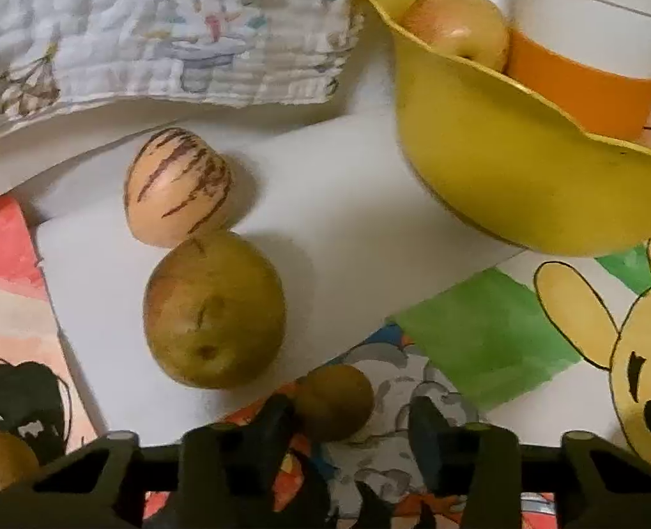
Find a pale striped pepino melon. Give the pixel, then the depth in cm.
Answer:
(179, 195), 18.8 cm

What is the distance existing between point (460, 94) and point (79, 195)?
193 millimetres

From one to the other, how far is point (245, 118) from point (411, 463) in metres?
0.199

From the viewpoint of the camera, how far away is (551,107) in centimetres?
13.7

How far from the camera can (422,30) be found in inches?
7.75

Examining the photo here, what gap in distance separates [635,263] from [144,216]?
0.263 metres

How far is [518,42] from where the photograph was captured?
0.192 meters

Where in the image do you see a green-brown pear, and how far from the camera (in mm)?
(214, 319), 141 mm

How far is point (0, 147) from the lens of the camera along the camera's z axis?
17.3 centimetres

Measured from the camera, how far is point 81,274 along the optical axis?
8.01 inches

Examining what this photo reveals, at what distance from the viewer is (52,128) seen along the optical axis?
0.615ft

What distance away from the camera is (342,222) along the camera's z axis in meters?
0.237

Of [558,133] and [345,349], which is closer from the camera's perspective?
[558,133]

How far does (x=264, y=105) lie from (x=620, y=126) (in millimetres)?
188

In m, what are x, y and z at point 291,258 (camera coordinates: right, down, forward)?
(-0.016, -0.003, 0.219)

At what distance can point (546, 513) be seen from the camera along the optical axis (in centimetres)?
14.0

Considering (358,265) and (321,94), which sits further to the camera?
(321,94)

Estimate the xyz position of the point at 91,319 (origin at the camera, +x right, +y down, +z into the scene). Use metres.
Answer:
(-0.103, 0.023, 0.189)

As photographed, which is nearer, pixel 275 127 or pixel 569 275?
pixel 569 275

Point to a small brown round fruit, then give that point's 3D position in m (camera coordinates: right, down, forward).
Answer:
(336, 402), at (0.003, 0.045, 0.150)
